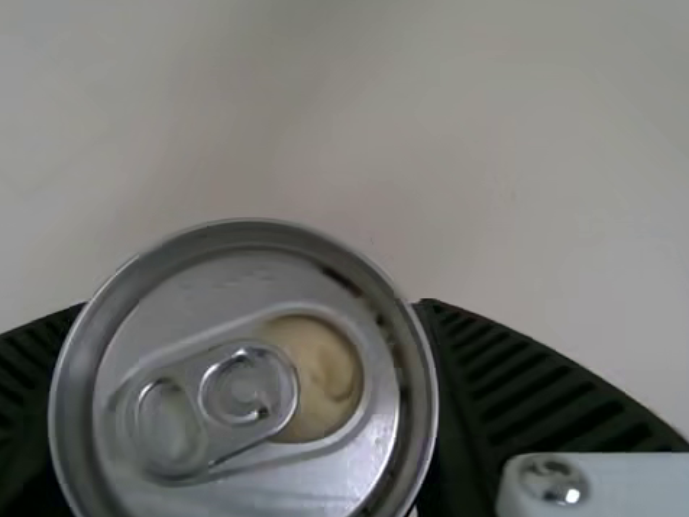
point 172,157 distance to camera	269 mm
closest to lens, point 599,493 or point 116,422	point 599,493
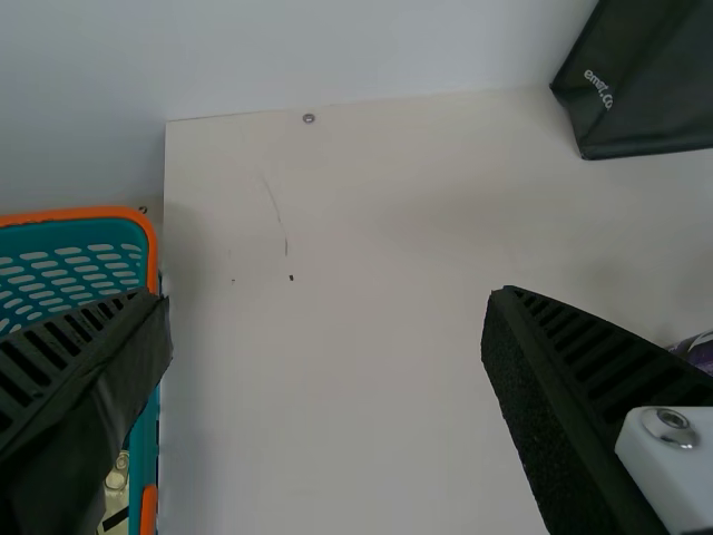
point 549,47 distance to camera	510 mm
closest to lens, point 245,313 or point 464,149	point 245,313
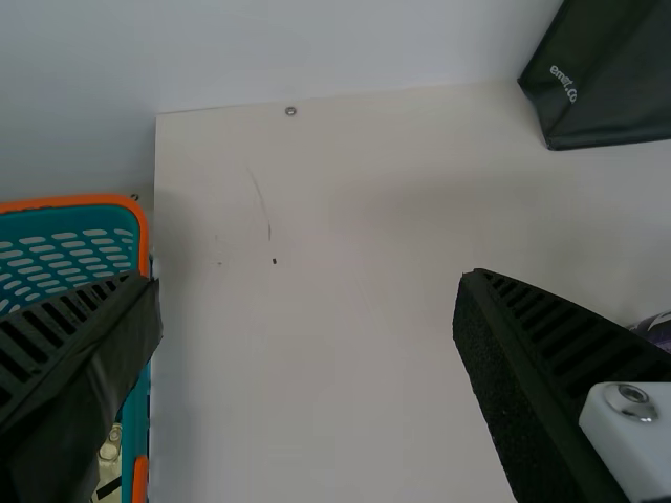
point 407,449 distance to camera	366 mm
